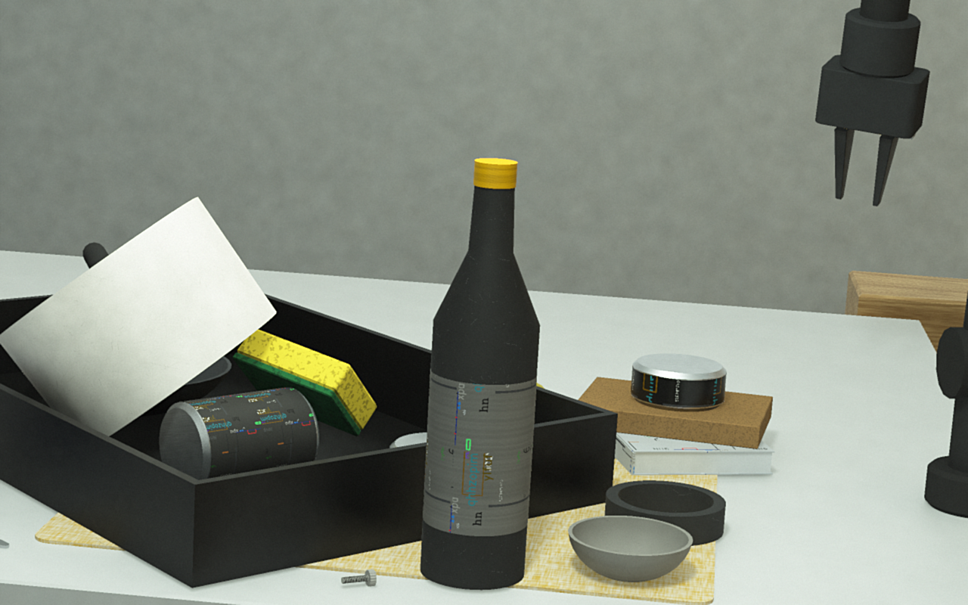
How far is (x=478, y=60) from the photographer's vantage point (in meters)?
4.950

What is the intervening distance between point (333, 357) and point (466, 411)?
0.543 m

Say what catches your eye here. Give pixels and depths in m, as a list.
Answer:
- sponge (308, 377): 1.616 m
- bottle (482, 403): 1.383 m

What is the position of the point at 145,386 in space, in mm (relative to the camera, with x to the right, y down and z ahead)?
(-263, 66, 1549)

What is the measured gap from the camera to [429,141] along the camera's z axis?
499.4 cm

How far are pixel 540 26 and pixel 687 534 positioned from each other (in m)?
3.564

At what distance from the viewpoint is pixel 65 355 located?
1.554 m

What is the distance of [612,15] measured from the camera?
491.8 centimetres

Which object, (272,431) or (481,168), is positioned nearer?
(481,168)

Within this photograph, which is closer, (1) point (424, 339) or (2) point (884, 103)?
(2) point (884, 103)

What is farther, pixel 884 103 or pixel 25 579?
pixel 884 103

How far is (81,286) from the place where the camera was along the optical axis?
1.537 metres

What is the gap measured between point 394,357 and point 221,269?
0.283 meters

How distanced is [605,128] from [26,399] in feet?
11.536

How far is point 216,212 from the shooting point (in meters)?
5.047

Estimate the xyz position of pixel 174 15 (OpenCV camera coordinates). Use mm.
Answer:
(-770, -714, 4950)

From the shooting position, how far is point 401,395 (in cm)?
183.2

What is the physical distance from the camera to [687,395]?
1764 mm
